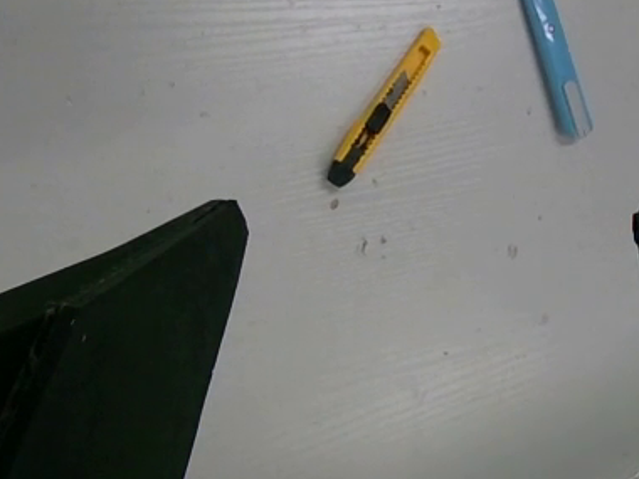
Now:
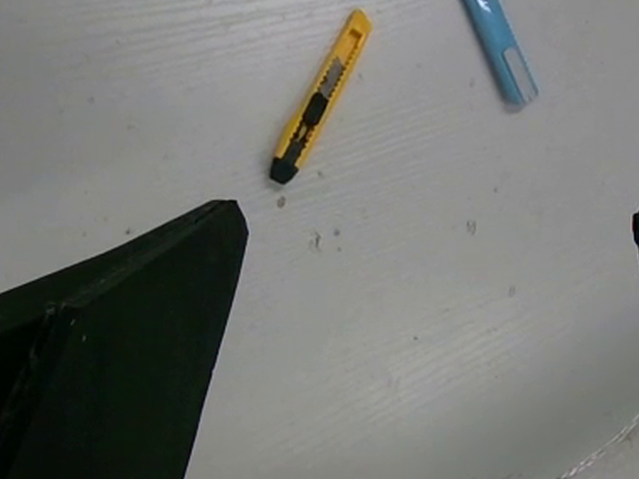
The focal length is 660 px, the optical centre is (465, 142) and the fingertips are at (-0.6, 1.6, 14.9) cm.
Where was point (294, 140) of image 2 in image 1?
[355, 146]
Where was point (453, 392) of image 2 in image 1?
[476, 411]
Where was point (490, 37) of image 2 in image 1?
[552, 69]
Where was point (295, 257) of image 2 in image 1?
[340, 260]
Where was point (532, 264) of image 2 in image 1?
[567, 295]
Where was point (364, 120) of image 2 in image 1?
[422, 134]
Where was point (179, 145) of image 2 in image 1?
[246, 137]
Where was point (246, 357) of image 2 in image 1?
[281, 351]
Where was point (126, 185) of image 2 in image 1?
[193, 170]
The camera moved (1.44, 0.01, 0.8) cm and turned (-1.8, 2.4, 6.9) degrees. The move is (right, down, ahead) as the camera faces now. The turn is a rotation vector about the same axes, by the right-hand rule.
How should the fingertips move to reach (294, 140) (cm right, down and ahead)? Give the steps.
In image 1: (355, 146)
Lens distortion: small
Without the rotation = (355, 146) rotated by (1.8, -2.4, -6.9) degrees = (326, 140)
Disparity in x = 326 - 294 = 32 px
Pixels from centre = 326 - 465 = -139 px
Depth = (focal length * move right - pixels from centre * move ahead) / disparity = (660 * 1.44 - (-139) * 0.8) / 32 = (950.4 - (-111.2)) / 32 = 1061.6 / 32 = 33.2 cm
Right of the camera = (x - centre x) * depth / focal length = (294 - 465) * 33.2 / 660 = -8.6 cm
Down from the camera = (y - centre y) * depth / focal length = (140 - 142) * 33.2 / 660 = -0.1 cm
Offset = (right, down, depth) - fingertips = (-8.6, -0.1, 33.2) - (-0.6, 1.6, 14.9) = (-8.0, -1.7, 18.3) cm
If I closed now, would that point be between the fingertips? no
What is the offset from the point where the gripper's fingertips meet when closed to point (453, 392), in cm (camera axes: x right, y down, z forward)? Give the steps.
In image 1: (476, 411)
Lens distortion: small
Without the rotation = (476, 411) rotated by (1.8, -2.4, -6.9) degrees = (479, 385)
Disparity in x = 479 - 453 = 26 px
Pixels from centre = 479 - 465 = 14 px
Depth = (focal length * move right - pixels from centre * move ahead) / disparity = (660 * 1.44 - 14 * 0.8) / 26 = (950.4 - 11.2) / 26 = 939.2 / 26 = 36.1 cm
Right of the camera = (x - centre x) * depth / focal length = (453 - 465) * 36.1 / 660 = -0.7 cm
Down from the camera = (y - centre y) * depth / focal length = (392 - 142) * 36.1 / 660 = 13.7 cm
Offset = (right, down, depth) - fingertips = (-0.7, 13.7, 36.1) - (-0.6, 1.6, 14.9) = (-0.1, 12.1, 21.2) cm
If I closed now, would that point be between the fingertips? no
